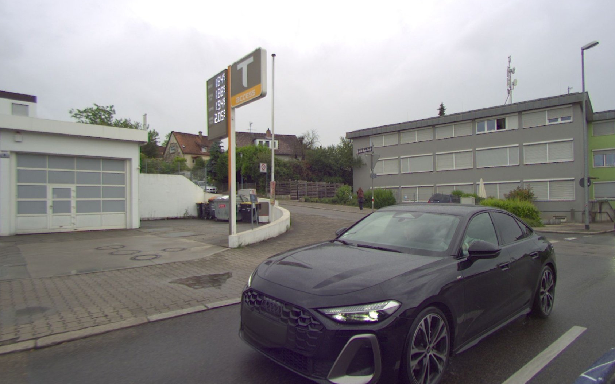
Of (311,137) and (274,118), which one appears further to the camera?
(311,137)

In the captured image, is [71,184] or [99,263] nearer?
[99,263]

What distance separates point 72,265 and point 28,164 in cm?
972

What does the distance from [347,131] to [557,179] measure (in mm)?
22228

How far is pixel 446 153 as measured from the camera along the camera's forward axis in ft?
124

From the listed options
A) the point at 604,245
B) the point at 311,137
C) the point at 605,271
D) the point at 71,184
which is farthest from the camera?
the point at 311,137

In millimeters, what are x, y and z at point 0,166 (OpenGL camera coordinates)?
(-11777, 951, -13722)

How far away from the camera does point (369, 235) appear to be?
197 inches

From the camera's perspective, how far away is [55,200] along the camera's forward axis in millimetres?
15099

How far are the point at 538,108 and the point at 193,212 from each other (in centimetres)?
3042

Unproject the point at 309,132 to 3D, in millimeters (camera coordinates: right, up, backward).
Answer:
(254, 7544, -47507)

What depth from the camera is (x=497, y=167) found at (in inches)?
1361

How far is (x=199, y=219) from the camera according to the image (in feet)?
74.8

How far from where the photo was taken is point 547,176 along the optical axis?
32.0m

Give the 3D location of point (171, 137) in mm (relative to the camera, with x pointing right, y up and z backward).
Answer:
(-27172, 10470, -71980)

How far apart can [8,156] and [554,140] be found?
123 ft

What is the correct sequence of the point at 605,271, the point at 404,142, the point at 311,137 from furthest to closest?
the point at 311,137
the point at 404,142
the point at 605,271

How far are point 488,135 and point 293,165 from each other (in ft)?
65.7

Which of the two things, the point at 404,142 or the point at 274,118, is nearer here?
the point at 274,118

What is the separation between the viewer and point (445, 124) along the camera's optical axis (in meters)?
37.8

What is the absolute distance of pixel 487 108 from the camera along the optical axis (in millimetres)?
34686

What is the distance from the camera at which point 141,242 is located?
36.2 feet

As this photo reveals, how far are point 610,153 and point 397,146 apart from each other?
68.3 feet
